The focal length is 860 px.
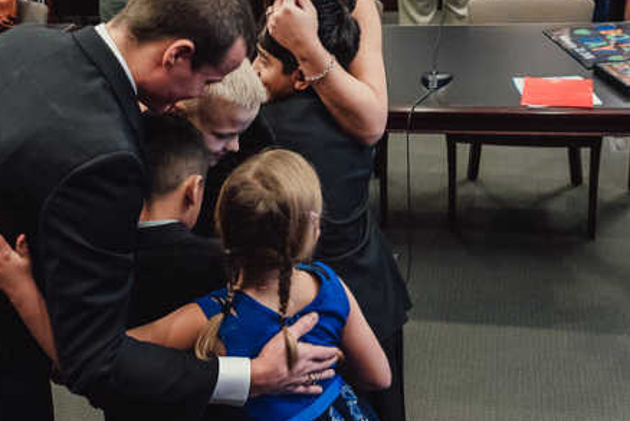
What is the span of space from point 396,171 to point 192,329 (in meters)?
2.57

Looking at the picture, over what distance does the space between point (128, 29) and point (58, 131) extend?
19cm

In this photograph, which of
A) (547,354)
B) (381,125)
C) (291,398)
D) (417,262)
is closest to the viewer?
(291,398)

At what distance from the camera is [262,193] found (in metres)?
1.26

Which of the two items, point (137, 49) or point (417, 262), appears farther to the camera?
point (417, 262)

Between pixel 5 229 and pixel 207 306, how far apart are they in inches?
13.1

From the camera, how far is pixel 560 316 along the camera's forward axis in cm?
276

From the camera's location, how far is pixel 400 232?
3.32m

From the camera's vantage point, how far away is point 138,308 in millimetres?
1378

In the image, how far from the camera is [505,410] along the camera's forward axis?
2380mm

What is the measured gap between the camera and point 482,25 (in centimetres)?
330

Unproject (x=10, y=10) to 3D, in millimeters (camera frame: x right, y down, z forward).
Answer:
(-1222, -801, 3372)

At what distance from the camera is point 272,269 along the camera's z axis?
4.27 feet

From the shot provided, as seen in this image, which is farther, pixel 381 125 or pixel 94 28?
pixel 381 125

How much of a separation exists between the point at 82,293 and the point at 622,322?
2066mm

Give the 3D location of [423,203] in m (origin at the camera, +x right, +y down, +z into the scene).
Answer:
(0.44, -0.03, 3.54)

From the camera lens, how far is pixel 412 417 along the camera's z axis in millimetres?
2376

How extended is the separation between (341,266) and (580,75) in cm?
137

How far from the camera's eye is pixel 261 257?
1.29 meters

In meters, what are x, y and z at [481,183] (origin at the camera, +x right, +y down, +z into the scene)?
(0.70, -0.12, 3.69)

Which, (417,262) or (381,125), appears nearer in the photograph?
(381,125)

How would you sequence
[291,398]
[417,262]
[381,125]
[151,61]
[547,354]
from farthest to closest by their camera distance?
[417,262] → [547,354] → [381,125] → [291,398] → [151,61]

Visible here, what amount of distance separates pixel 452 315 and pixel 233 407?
1.57 m
